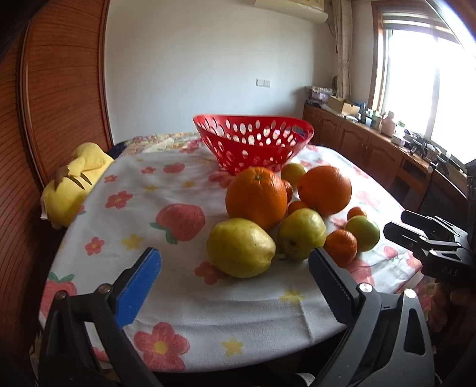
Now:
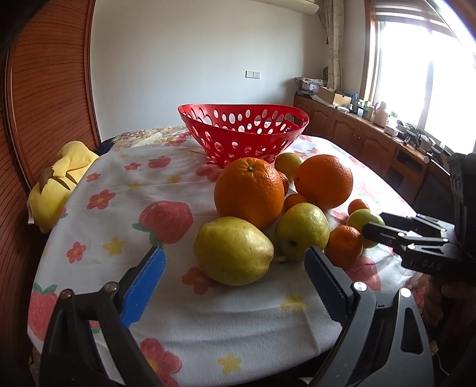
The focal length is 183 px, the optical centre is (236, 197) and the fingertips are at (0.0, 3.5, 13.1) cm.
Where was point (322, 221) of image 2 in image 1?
[319, 225]
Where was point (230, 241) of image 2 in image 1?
[238, 238]
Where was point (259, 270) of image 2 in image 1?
[262, 264]
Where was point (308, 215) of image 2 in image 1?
[307, 219]
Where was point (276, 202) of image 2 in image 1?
[279, 207]
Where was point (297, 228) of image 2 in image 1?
[297, 230]
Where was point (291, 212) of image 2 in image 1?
[293, 217]
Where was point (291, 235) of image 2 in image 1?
[291, 236]
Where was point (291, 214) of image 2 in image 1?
[292, 218]
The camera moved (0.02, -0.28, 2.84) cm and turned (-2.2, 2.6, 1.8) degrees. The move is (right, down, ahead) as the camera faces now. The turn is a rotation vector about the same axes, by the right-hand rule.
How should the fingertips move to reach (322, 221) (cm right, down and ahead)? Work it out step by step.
Same point in image 1: (319, 225)
Lens distortion: small
Corrected for the turn = (319, 225) rotated by (2.2, -2.6, -1.8) degrees = (310, 215)
Disparity in x = 310 - 322 = -12 px
Pixels from centre = 310 - 236 = 74 px
Depth = (focal length · move right - pixels from centre · move ahead) / disparity = (183 · 0.02 - 74 · 2.84) / (-12) = (3.66 - 210.16) / (-12) = -206.5 / (-12) = 17.2 cm
Right of the camera ≈ 8.8 cm
Down from the camera ≈ 2.5 cm
Offset = (right, down, depth) - fingertips = (8.8, 2.5, 17.2) - (0.0, 3.5, 13.1) = (8.8, -1.0, 4.1) cm
Would closing now pinch that exact spot? no
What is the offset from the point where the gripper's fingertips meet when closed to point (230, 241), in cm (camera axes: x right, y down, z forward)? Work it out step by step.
Same point in image 1: (238, 238)
Lens distortion: too large to triangulate
Estimated depth ≈ 13.7 cm
Right of the camera = (x - centre x) · depth / focal length = (230 - 236) · 13.7 / 183 = -0.4 cm
Down from the camera = (y - centre y) · depth / focal length = (241 - 197) · 13.7 / 183 = 3.3 cm
Offset = (right, down, depth) - fingertips = (-0.4, 3.3, 13.7) - (0.0, 3.5, 13.1) = (-0.4, -0.2, 0.6) cm
Would closing now pinch that exact spot? maybe
